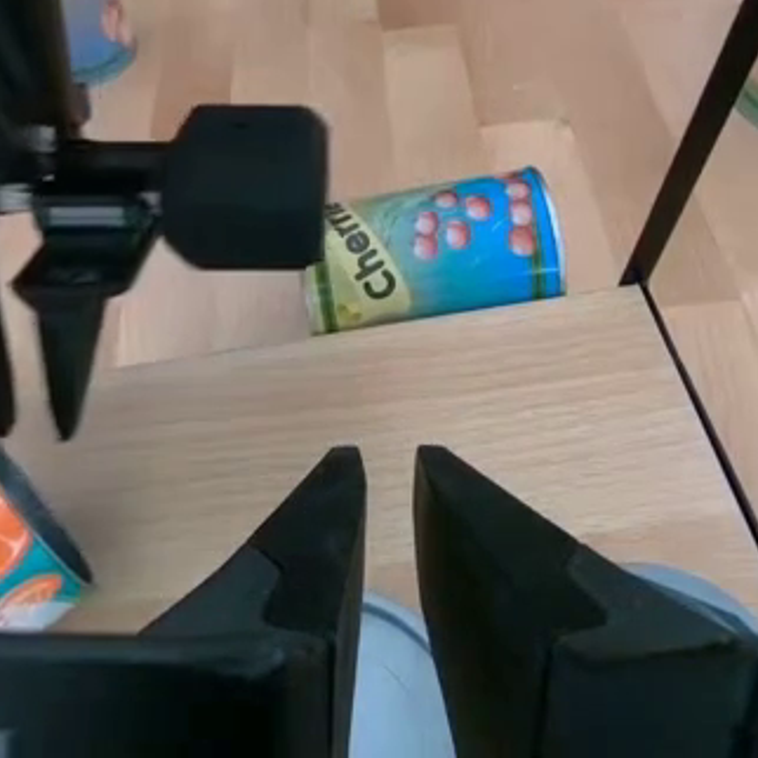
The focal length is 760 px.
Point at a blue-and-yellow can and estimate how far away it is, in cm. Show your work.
Pixel: (436, 253)
Opposite edges: (312, 270), (559, 229)
Span in the image = sqrt((559 - 312)^2 + (270 - 229)^2) = 250 px
Physical span: about 9.4 cm
Distance from the camera = focal length * physical span / span in the image = 760 * 9.4 / 250 = 28.6 cm
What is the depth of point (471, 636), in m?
0.077
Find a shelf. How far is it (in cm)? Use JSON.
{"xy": [474, 391], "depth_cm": 26.9}
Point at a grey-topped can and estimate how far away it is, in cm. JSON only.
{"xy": [705, 587], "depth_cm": 18.9}
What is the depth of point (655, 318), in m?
0.277
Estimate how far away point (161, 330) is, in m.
0.362
